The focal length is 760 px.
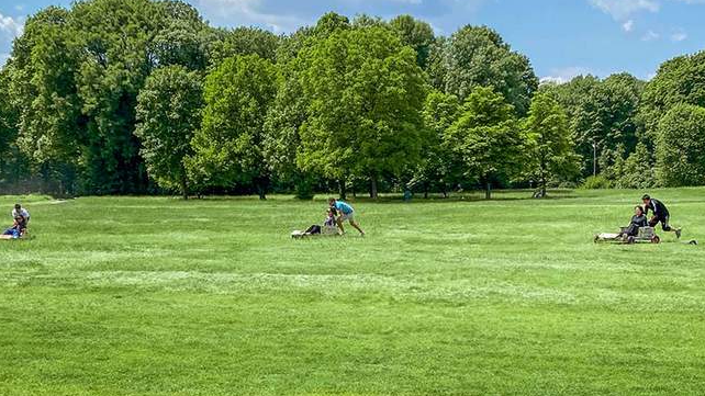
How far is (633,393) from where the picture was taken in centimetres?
924

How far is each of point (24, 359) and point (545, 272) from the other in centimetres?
1275

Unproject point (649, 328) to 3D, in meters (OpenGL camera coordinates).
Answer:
(4.88, -2.15, -12.69)

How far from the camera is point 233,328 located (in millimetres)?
12799

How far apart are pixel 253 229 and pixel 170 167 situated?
42.2 m

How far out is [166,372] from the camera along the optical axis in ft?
33.1

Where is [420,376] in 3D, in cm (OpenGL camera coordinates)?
(88, -232, -995)

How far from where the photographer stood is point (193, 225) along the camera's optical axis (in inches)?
1432

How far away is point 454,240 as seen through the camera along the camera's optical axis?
27821 millimetres

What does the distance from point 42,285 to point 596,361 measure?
1273 cm

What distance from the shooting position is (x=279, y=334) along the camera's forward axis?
40.6 ft

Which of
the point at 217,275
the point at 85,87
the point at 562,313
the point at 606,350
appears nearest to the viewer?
the point at 606,350

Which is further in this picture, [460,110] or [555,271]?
[460,110]

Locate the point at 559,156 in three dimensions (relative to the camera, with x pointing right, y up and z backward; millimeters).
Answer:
(20587, 4165, -76154)

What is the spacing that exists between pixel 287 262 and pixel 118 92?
194ft

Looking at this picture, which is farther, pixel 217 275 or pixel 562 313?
pixel 217 275

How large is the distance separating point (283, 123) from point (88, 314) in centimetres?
5383

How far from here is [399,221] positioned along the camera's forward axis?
3787cm

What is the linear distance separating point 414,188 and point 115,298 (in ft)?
185

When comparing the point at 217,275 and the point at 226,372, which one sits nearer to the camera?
the point at 226,372

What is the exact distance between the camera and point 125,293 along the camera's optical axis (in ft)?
54.5

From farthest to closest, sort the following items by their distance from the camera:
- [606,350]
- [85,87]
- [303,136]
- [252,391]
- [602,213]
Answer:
[85,87]
[303,136]
[602,213]
[606,350]
[252,391]

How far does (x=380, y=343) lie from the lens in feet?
38.5
